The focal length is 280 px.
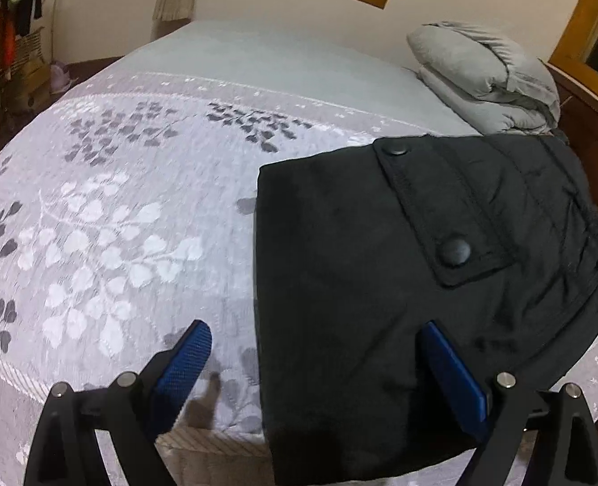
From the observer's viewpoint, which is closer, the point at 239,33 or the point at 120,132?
the point at 120,132

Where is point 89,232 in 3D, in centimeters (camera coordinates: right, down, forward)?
(-19.8, -1.1, 20.3)

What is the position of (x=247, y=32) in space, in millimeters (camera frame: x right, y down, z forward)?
(-249, -948, 952)

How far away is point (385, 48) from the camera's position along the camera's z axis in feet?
5.13

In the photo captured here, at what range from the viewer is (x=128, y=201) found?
0.24 metres

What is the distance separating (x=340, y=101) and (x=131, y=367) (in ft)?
2.21

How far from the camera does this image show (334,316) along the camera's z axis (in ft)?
0.43

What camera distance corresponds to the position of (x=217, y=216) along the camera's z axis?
25.6 centimetres

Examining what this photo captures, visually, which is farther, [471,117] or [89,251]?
[471,117]

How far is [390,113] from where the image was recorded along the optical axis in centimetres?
65.4

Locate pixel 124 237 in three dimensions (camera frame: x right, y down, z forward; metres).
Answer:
(-0.158, -0.006, 0.212)

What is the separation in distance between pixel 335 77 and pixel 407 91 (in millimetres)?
330

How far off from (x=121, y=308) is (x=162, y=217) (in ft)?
0.33

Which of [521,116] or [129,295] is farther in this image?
[521,116]

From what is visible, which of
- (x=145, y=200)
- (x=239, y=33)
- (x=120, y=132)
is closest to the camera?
(x=145, y=200)

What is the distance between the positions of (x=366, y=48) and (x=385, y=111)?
4.648 ft

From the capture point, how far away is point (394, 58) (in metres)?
1.62

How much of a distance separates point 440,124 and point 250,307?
82.6 cm

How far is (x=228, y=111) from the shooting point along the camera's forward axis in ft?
1.36

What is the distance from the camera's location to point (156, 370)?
7.2cm

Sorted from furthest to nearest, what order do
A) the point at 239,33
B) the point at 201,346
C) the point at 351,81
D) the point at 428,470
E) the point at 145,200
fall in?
the point at 239,33
the point at 351,81
the point at 145,200
the point at 428,470
the point at 201,346

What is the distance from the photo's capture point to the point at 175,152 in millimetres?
308

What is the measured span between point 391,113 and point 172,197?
0.62 m
